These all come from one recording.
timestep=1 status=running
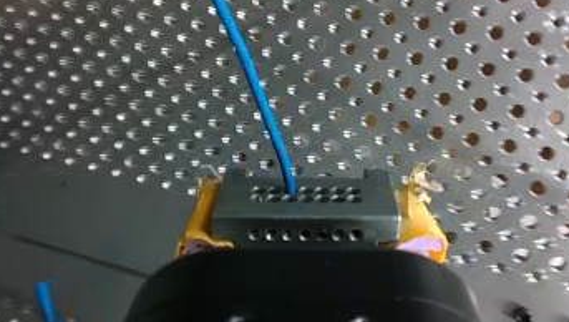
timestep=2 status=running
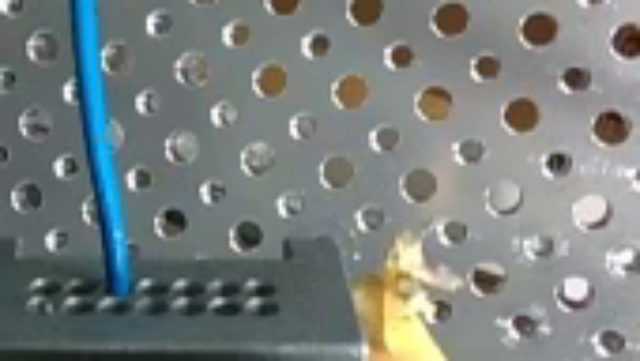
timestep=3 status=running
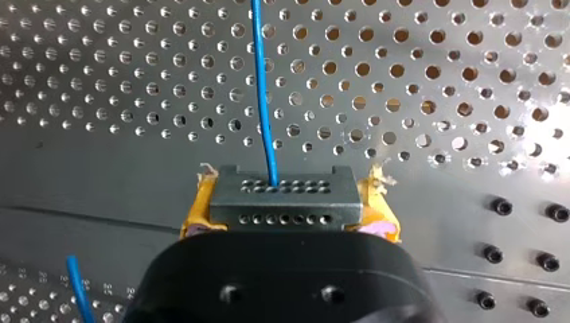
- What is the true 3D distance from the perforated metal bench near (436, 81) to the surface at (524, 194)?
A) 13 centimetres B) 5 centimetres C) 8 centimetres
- C
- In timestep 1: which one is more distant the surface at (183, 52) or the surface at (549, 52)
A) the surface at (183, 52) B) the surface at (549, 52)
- A
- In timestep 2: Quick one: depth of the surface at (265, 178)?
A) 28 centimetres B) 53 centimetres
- A
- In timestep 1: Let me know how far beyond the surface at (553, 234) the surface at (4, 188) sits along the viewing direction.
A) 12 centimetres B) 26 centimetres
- A
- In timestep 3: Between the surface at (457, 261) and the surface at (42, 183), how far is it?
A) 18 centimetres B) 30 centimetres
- B
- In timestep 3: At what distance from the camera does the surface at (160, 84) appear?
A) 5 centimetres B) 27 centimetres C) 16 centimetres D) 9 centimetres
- B
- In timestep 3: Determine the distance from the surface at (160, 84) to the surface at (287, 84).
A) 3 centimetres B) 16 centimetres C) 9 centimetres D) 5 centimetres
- C
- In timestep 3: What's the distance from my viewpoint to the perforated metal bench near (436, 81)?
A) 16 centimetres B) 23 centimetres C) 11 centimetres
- B
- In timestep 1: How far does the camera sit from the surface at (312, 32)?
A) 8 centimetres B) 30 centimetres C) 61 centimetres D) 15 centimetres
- B
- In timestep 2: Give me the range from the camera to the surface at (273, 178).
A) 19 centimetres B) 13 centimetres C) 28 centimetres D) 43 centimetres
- C
